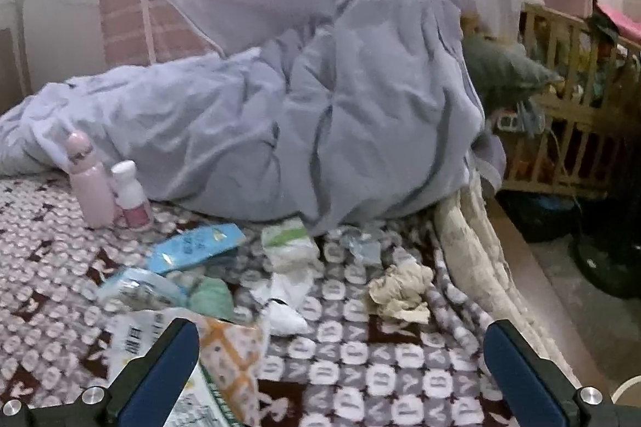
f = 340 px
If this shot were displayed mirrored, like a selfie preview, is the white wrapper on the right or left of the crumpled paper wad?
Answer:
right
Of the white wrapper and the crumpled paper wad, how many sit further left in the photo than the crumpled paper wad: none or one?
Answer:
one
